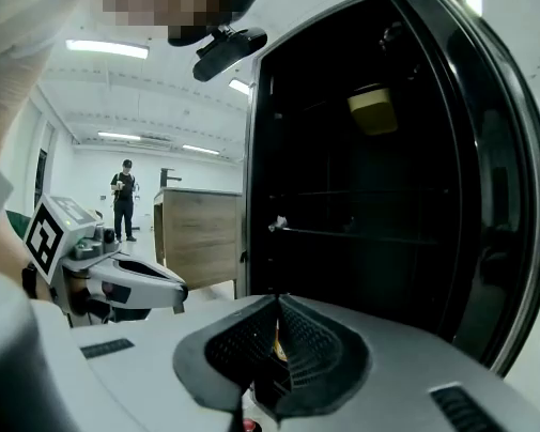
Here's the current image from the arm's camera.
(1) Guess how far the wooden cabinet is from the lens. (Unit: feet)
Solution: 2.7
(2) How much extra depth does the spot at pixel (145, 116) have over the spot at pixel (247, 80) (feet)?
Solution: 2.6
